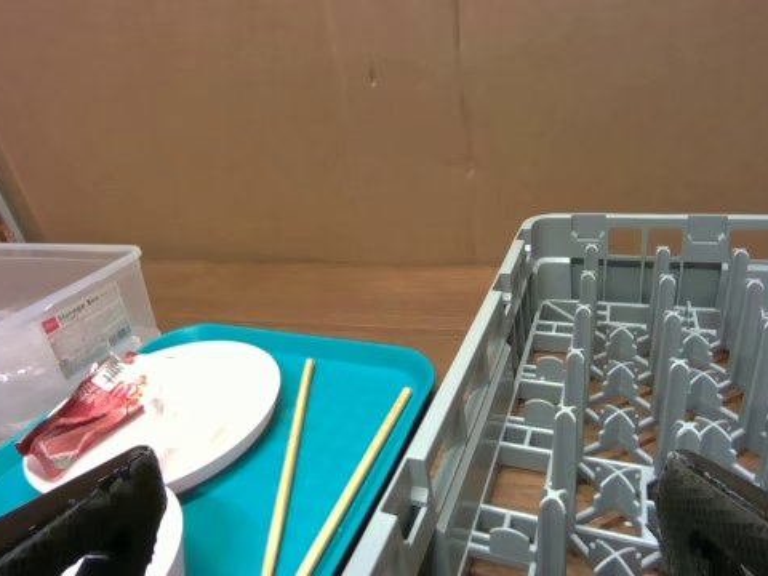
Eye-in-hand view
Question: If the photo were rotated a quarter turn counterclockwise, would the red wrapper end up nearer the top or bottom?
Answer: Bottom

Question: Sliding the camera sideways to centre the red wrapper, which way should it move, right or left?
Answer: Left

